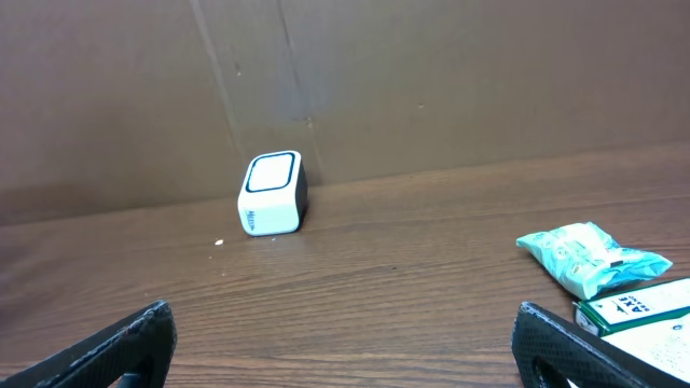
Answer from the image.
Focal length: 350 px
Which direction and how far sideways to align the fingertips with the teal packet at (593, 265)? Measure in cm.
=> right by 20.4 centimeters
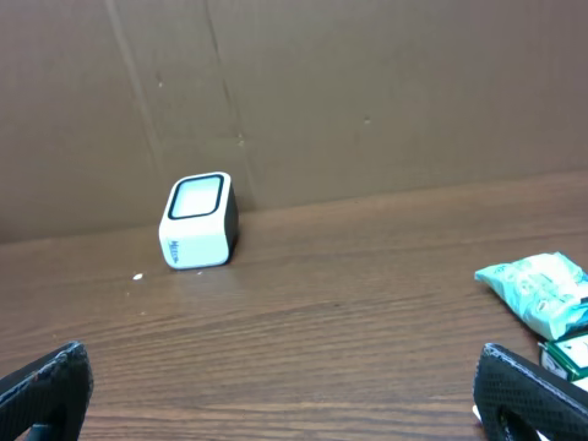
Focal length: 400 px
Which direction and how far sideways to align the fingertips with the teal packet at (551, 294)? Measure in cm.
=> right by 20.4 centimeters
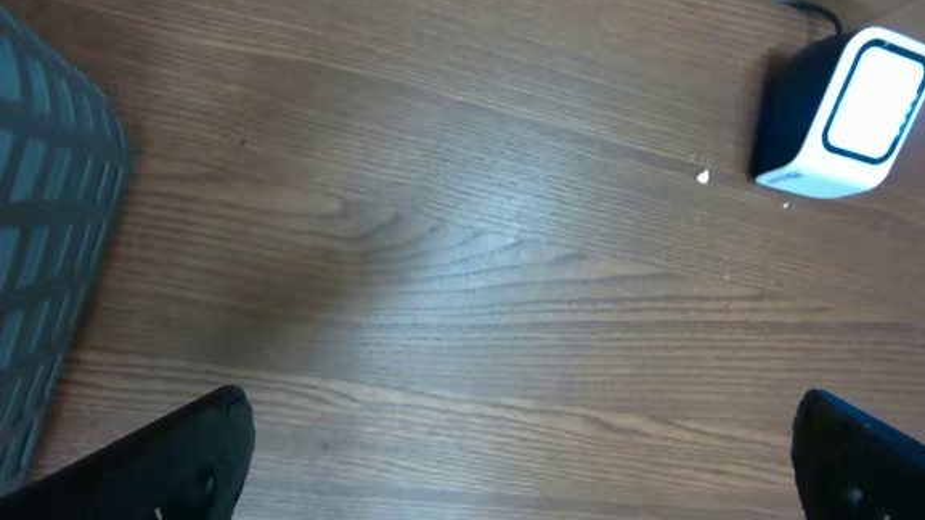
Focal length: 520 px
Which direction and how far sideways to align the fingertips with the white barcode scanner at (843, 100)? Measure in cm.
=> right by 24.3 centimeters
